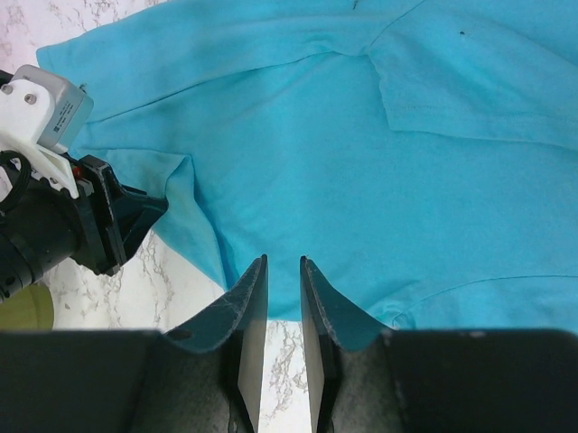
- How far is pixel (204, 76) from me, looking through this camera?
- 13.4 in
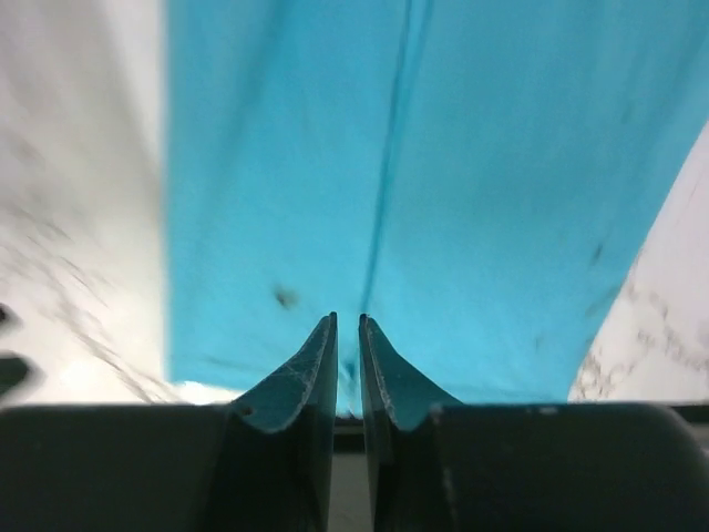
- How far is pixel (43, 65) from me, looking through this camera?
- 7.0 in
